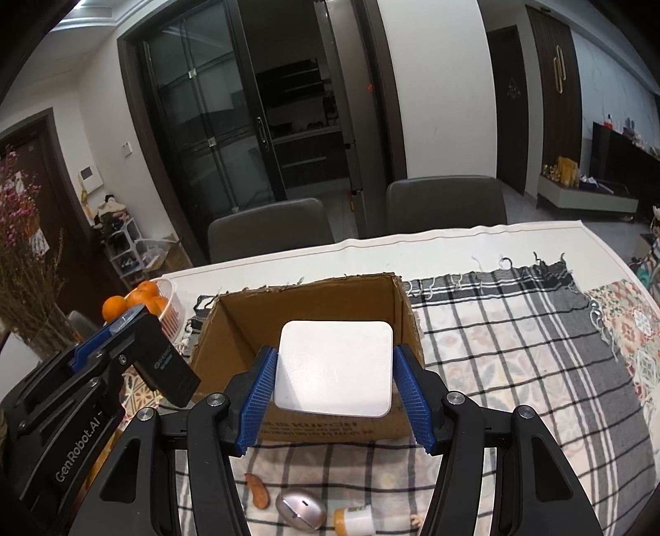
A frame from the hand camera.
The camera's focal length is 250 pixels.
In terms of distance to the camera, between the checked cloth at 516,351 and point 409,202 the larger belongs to point 409,202.
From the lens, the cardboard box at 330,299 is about 30.7 cm away.
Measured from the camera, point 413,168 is 125.8 cm away.
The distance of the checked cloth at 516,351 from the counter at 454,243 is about 31.5 cm.
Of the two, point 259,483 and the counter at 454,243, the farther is the counter at 454,243.
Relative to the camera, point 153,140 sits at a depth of 114.3 cm.
